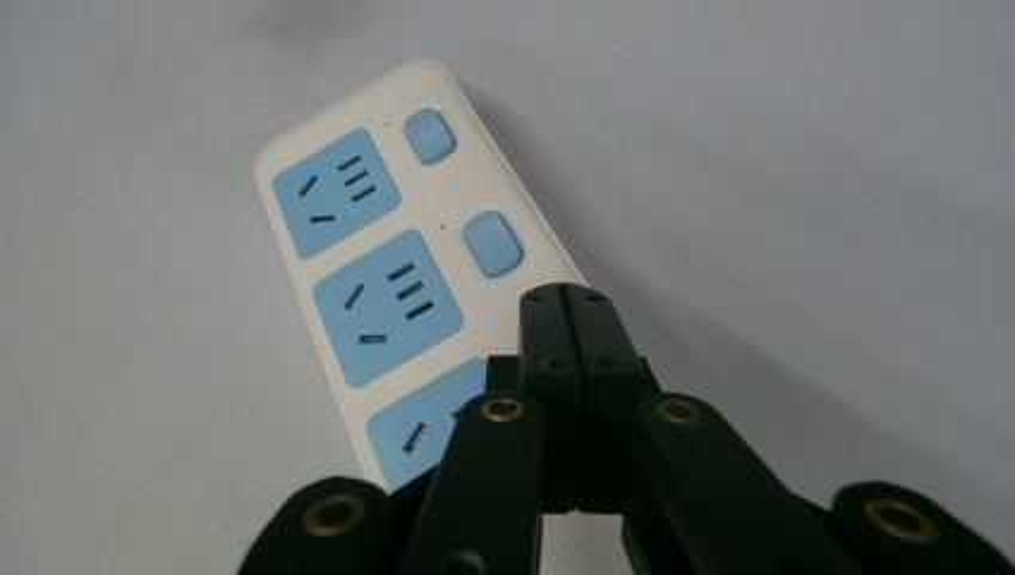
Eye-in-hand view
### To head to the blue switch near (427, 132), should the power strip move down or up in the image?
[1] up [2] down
1

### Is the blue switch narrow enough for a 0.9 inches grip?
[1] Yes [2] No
1

